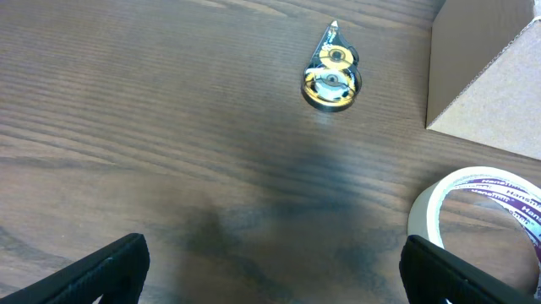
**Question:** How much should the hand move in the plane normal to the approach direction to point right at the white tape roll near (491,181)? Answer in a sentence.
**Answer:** The in-plane displacement from the gripper axis to the white tape roll near (491,181) amounts to 14 centimeters right and 2 centimeters down.

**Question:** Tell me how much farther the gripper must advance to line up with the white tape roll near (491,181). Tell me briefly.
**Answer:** The white tape roll near (491,181): 8 centimeters.

